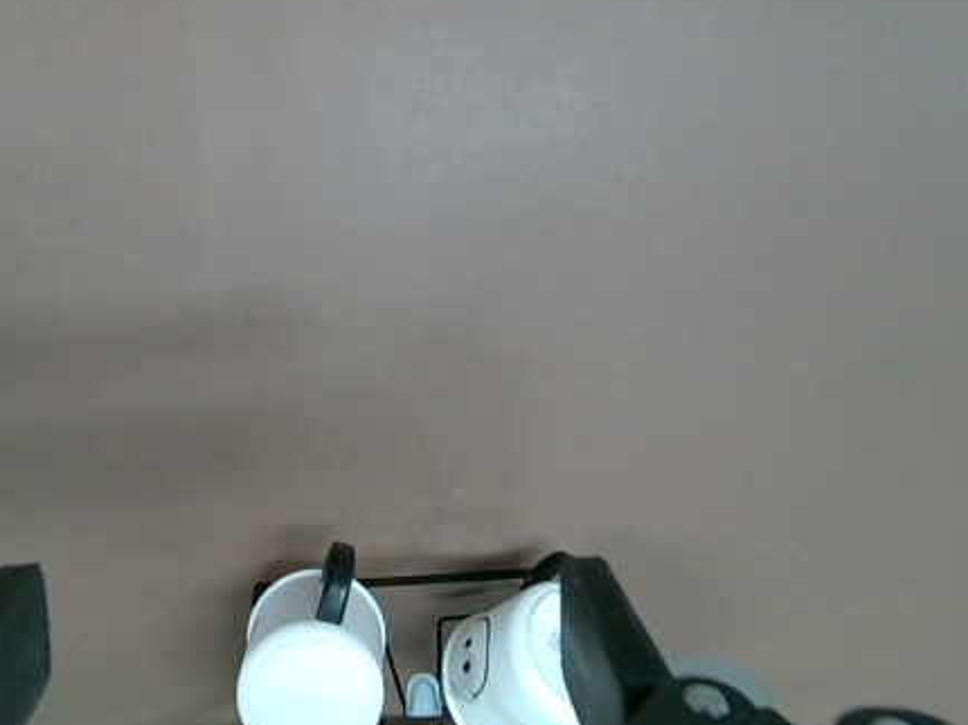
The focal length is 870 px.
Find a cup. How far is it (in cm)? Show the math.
Position in the image: (309, 681)
Endpoints: (245, 652), (380, 657)
Size in pixels = sqrt((380 - 245)^2 + (657 - 652)^2) = 135 px
True size: about 7.9 cm
Distance = focal length * true size / size in pixels = 870 * 7.9 / 135 = 50.9 cm
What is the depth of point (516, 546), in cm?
66.1
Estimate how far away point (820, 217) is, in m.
0.645
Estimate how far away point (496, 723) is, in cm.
52.1
